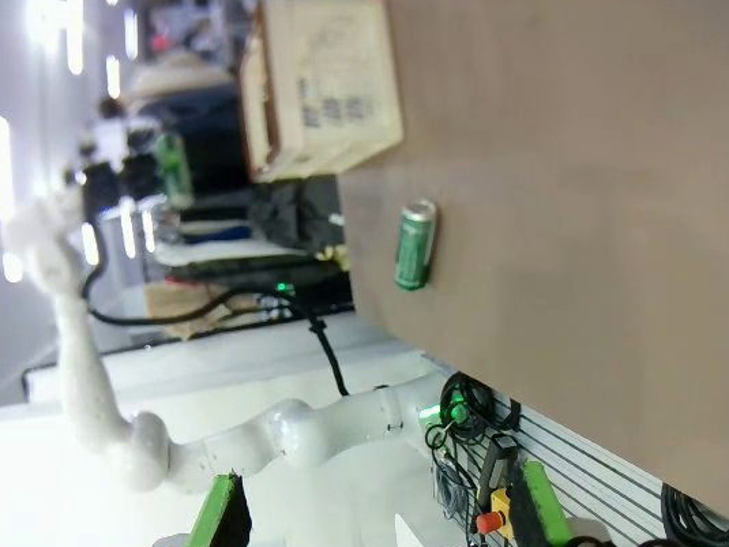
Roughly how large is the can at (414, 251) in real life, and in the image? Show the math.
Physical size ≈ 13.5 cm
Endpoints: (409, 290), (421, 199)
Size in the image = √((421 - 409)² + (290 - 199)²) = 92 px
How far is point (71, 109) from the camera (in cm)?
243.4
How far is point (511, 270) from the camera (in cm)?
53.4
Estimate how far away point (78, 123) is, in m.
2.485
